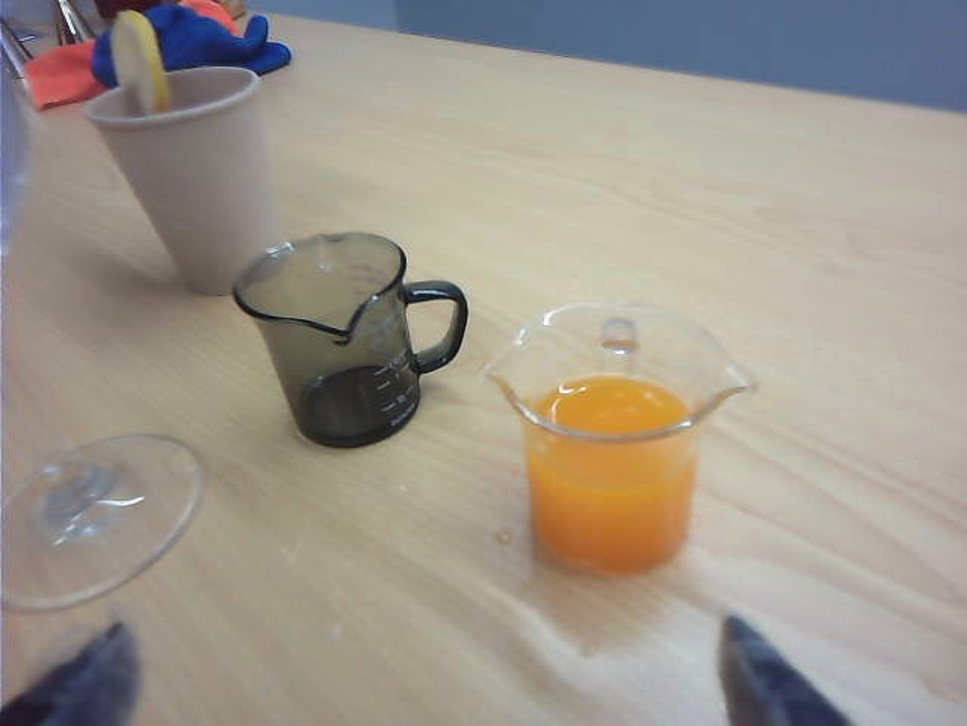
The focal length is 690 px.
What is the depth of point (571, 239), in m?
0.366
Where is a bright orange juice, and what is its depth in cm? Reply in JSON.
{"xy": [609, 499], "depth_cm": 18.2}
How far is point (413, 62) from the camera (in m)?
0.659
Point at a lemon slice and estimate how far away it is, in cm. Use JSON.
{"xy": [136, 53], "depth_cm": 32.2}
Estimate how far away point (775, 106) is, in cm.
48.9
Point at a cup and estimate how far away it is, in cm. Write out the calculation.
Location: (192, 159)
Edge pixels: (143, 206), (263, 135)
Size in the image = √((263 − 143)² + (206 − 135)²) = 139 px
Real size ≈ 6.4 cm
Depth = focal length × real size / size in the image = 690 × 6.4 / 139 = 31.8 cm
